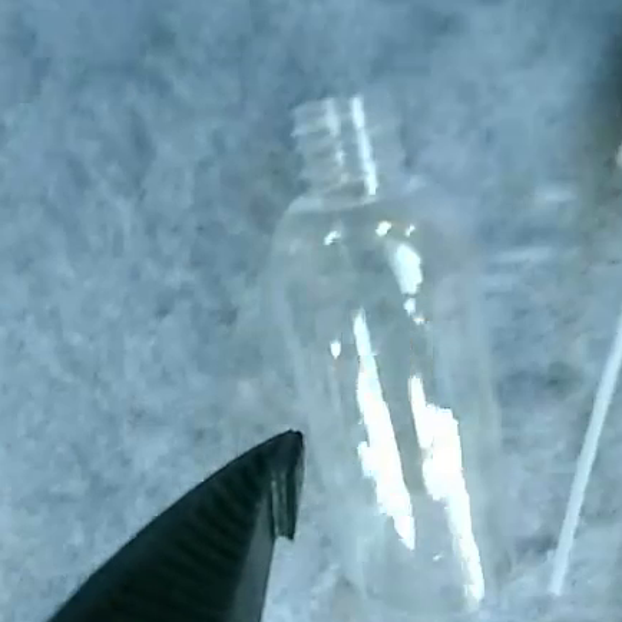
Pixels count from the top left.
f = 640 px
Operator: Give me the range from the camera to the bottle. (in mm) Format: JSON
Robot: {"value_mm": 146}
Operator: To grasp the bottle, what opening width is needed? (in mm) Format: JSON
Robot: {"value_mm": 48}
